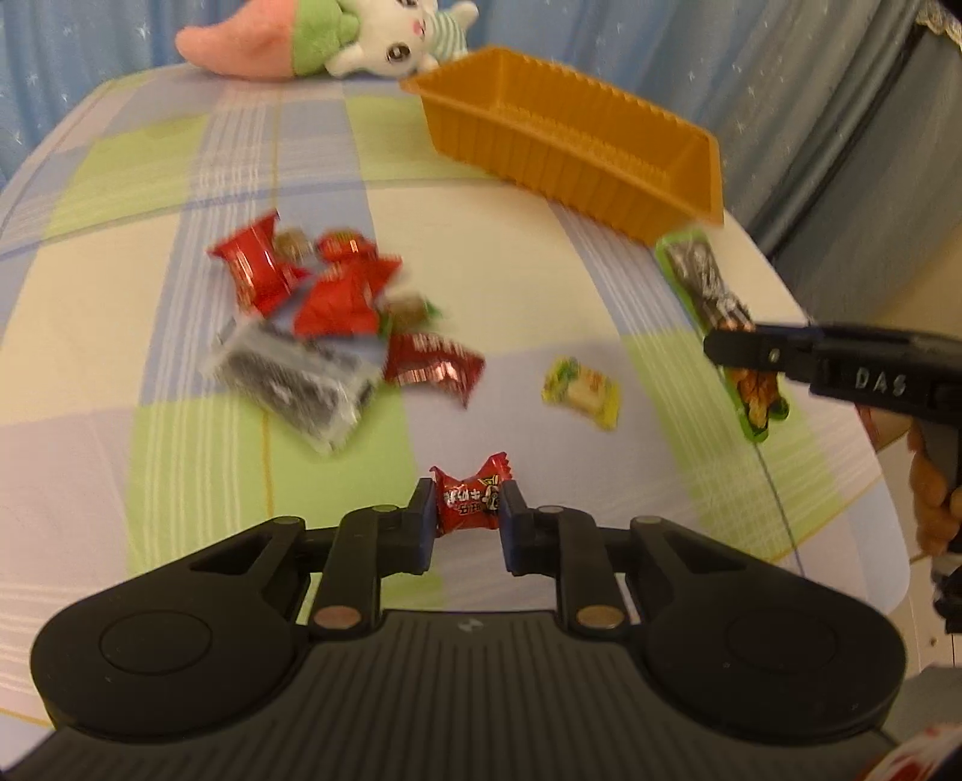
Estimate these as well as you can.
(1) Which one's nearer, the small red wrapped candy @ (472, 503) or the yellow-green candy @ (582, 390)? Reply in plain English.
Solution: Of the small red wrapped candy @ (472, 503) and the yellow-green candy @ (582, 390), nearest the camera position is the small red wrapped candy.
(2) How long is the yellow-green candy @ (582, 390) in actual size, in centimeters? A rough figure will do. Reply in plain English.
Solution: Measured end to end, the yellow-green candy @ (582, 390) is approximately 5 centimeters.
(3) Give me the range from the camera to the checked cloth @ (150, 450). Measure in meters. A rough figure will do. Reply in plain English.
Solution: From where the picture was taken, the checked cloth @ (150, 450) is about 0.19 meters away.
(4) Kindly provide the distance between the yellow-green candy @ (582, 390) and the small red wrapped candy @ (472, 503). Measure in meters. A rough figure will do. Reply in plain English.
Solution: The straight-line distance between the yellow-green candy @ (582, 390) and the small red wrapped candy @ (472, 503) is 0.12 meters.
